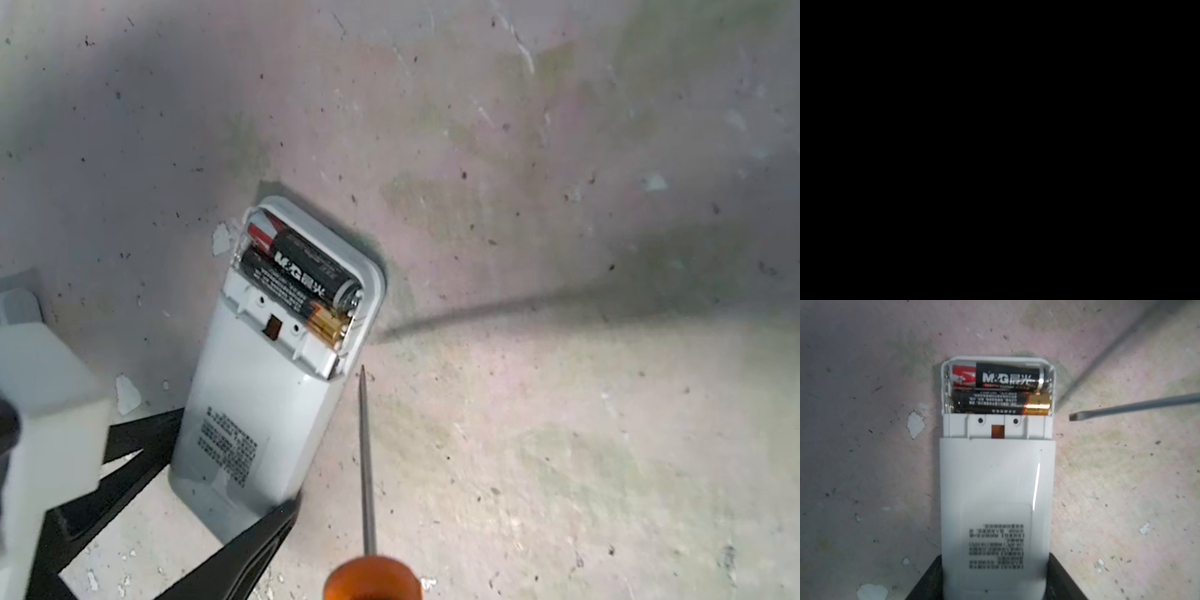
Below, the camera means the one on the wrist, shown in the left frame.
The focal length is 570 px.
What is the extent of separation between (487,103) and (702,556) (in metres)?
0.123

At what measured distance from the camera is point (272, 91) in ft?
0.633

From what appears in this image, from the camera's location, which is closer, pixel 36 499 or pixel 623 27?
pixel 36 499

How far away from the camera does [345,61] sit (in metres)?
0.177

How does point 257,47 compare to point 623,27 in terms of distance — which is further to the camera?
point 257,47

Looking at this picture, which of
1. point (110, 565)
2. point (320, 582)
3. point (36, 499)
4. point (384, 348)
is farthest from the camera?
point (110, 565)

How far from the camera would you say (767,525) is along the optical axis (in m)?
0.139

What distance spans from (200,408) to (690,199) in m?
0.174

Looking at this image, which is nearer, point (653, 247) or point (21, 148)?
point (653, 247)

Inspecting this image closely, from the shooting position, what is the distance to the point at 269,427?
7.88 inches

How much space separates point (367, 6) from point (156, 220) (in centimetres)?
11.9

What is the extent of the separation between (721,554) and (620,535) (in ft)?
0.078

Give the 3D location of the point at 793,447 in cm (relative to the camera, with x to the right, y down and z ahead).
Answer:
(9.0, 3.2, 13.5)

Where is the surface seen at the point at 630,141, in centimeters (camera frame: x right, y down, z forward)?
(5.4, -3.5, 14.2)

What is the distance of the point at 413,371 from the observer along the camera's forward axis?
182 mm

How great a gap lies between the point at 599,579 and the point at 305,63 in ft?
0.554

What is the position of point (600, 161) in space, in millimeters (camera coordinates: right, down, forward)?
(49, -31, 146)

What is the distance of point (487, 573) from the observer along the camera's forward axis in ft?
0.590

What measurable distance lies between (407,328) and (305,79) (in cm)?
8.1

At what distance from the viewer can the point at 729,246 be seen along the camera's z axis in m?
0.135

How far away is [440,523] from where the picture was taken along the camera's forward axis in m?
0.186

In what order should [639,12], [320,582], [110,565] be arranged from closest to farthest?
[639,12], [320,582], [110,565]

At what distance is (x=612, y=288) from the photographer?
0.488 feet
